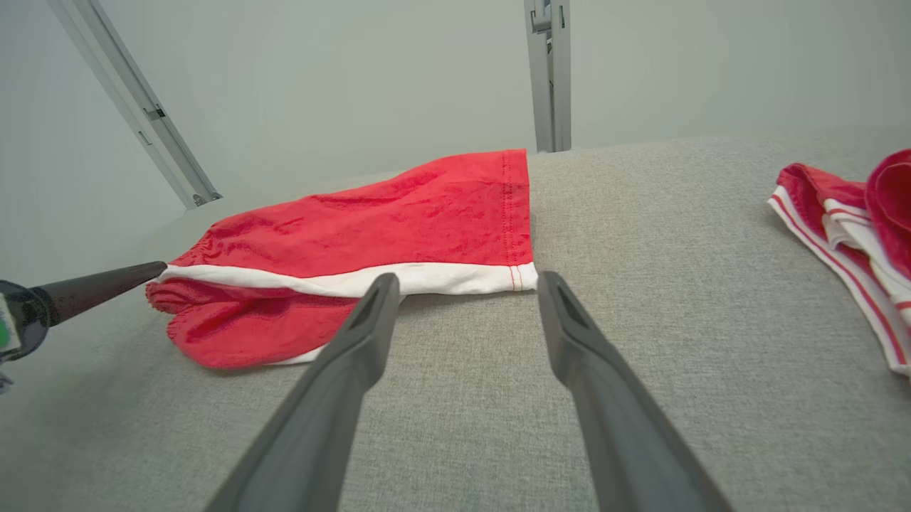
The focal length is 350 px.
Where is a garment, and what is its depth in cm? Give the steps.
Location: (377, 220)
Edge pixels: (173, 315), (530, 217)
Size in pixels = √((530 - 173)² + (315 - 217)²) = 370 px
Actual size ≈ 27.9 cm
Depth = focal length · actual size / size in pixels = 350 · 27.9 / 370 = 26.4 cm
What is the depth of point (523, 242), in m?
0.24
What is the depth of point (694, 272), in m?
0.22
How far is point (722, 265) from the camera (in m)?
0.22
